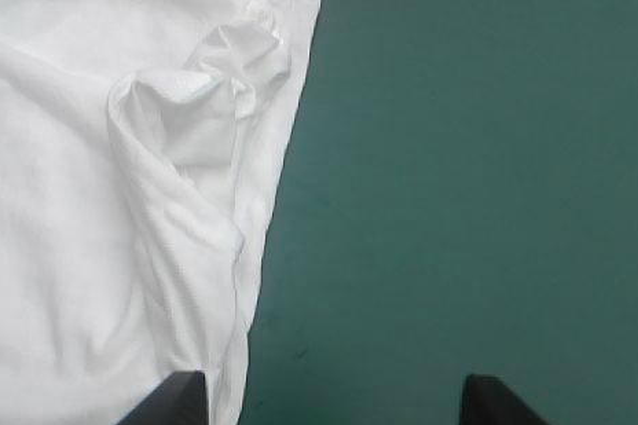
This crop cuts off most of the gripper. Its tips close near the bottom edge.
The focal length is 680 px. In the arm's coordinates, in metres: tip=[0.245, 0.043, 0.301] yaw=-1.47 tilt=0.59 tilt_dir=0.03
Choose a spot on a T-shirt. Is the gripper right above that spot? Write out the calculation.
T-shirt: pixel (41, 220)
Going straight down, the gripper lands at: (305, 409)
Gap right in the picture ≈ -0.132 m
Gap up in the picture ≈ 0.089 m
Picture right, in the arm's axes = (cos(yaw), sin(yaw)) = (cos(-1.47), sin(-1.47)) = (0.101, -0.995)
Picture up, in the arm's axes = (-sin(yaw), cos(yaw)) = (0.995, 0.101)
Move = gap right × picture right + gap up × picture up = -0.132 × (0.101, -0.995) + 0.089 × (0.995, 0.101) = (0.075, 0.140) m
Target = tip + move = (0.245, 0.043) + (0.075, 0.140) = (0.320, 0.183) m
Distance to move = √(0.075² + 0.140²) = 0.159 m
Lined up (within 0.02 m)? 0.159 ≥ 0.02, so no
